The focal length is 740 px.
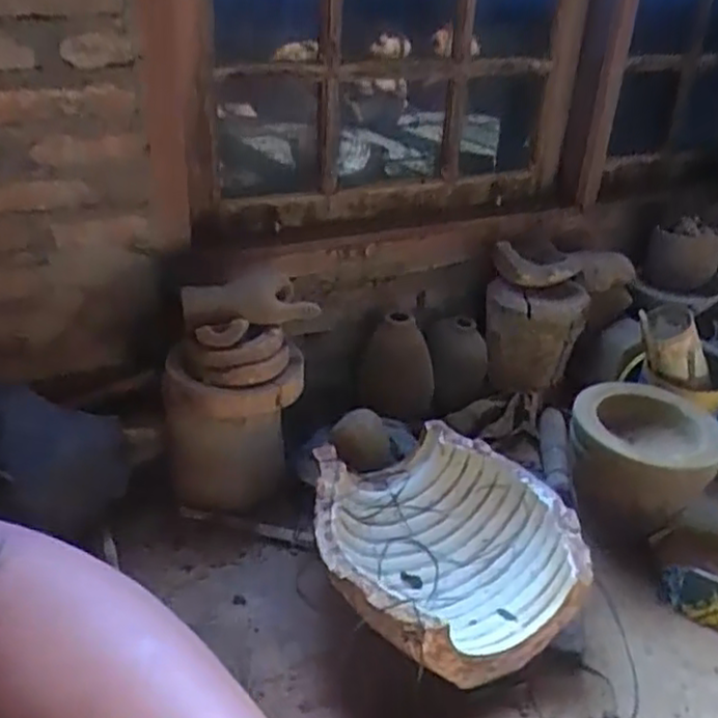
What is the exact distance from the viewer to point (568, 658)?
93.9 cm

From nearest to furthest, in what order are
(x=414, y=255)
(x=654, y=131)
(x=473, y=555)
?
1. (x=473, y=555)
2. (x=414, y=255)
3. (x=654, y=131)

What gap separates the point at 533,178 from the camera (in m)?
1.35

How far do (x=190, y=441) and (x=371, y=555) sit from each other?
1.021 feet

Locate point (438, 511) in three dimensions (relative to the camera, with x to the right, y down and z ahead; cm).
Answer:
(11.4, 21.9, 107.0)

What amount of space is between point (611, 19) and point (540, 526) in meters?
0.84

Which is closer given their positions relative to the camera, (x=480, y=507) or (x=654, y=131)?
(x=480, y=507)

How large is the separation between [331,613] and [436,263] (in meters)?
0.61

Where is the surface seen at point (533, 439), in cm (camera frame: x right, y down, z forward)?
(30.2, 13.9, 128.4)

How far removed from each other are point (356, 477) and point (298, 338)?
303 millimetres

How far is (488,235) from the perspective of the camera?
1.31 m

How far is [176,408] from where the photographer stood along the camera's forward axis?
1067 mm

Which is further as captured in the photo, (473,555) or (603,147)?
(603,147)

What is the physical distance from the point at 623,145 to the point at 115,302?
0.95 m

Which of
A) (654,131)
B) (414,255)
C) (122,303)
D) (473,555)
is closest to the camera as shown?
(473,555)

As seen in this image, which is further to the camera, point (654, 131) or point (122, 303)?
point (654, 131)

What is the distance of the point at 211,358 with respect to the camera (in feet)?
3.44

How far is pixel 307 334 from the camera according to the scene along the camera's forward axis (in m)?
1.27

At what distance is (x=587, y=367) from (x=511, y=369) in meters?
0.13

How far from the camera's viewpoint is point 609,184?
1397mm

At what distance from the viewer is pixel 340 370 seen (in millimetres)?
1301

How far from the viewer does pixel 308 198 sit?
1261mm

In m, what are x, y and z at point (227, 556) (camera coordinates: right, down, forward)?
(-0.185, 0.279, 1.048)
